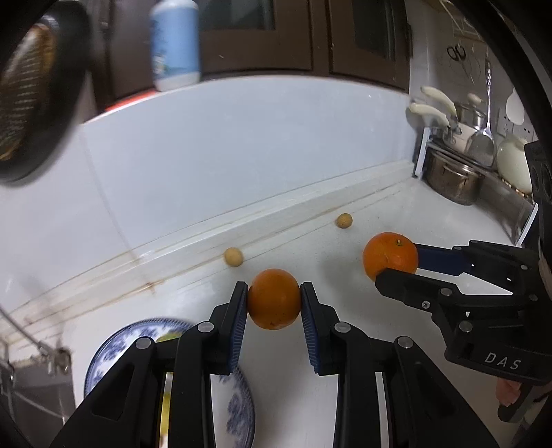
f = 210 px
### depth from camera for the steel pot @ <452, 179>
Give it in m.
0.399 m

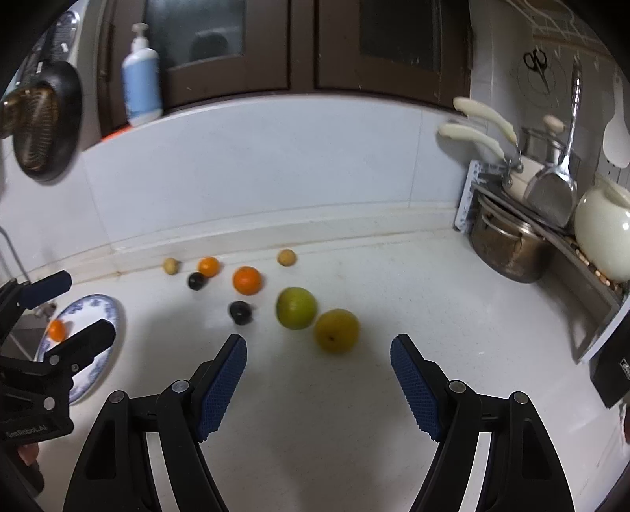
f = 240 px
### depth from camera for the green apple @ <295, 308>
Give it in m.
0.257 m

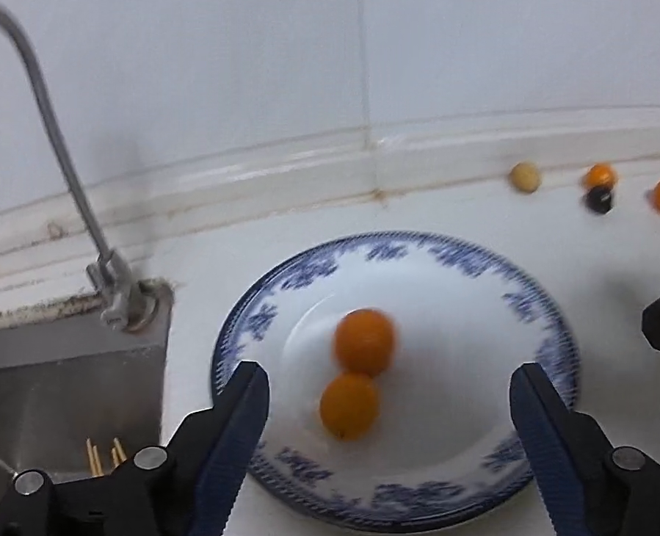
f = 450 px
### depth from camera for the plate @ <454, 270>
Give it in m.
0.309 m

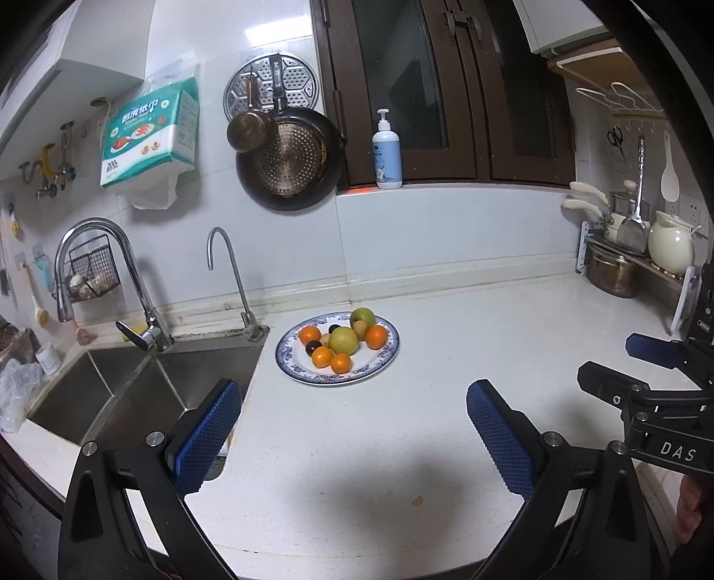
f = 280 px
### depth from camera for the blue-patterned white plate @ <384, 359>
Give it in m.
0.422 m

